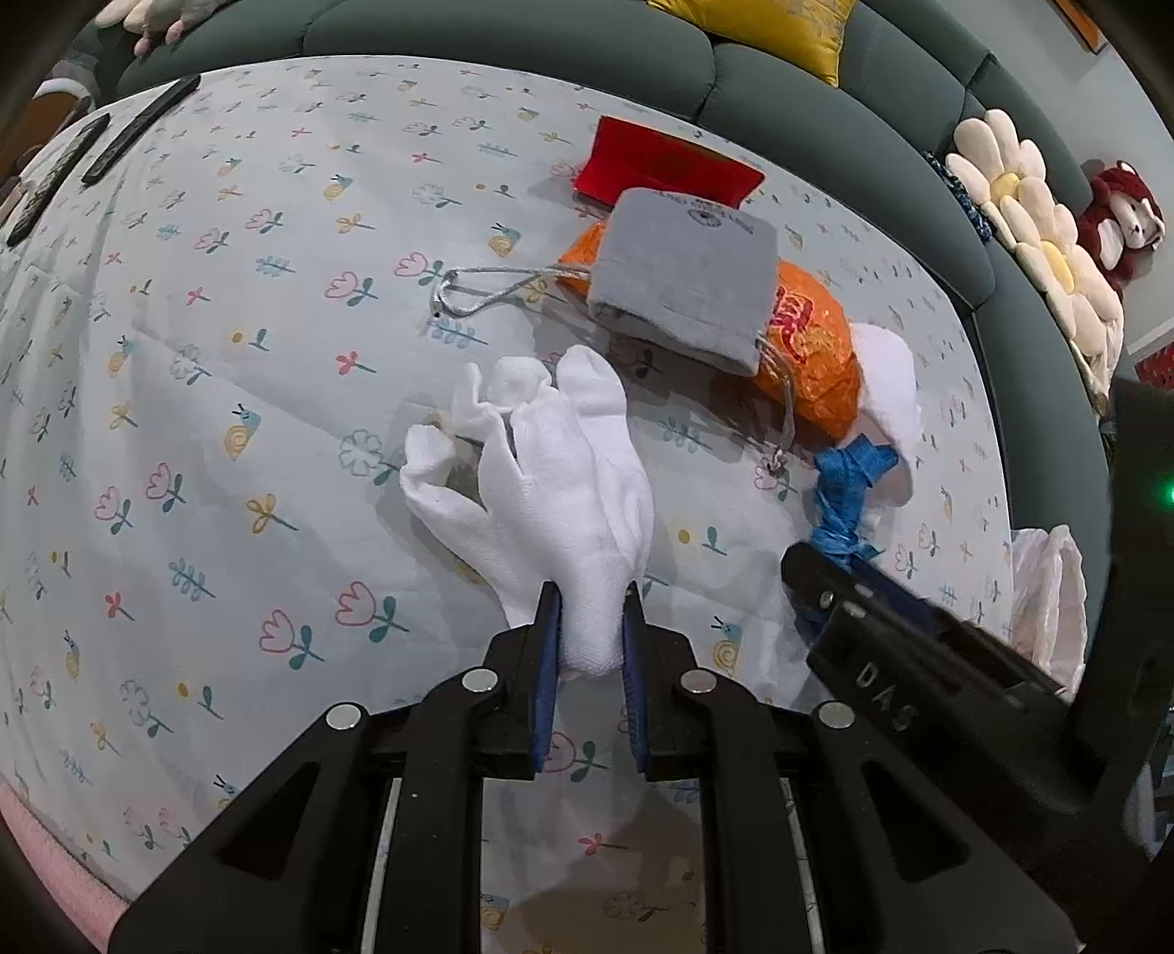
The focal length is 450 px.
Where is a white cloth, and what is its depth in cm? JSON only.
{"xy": [544, 525], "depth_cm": 11.1}
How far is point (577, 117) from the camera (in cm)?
23.5
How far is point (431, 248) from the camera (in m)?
0.172
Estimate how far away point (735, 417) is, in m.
0.187
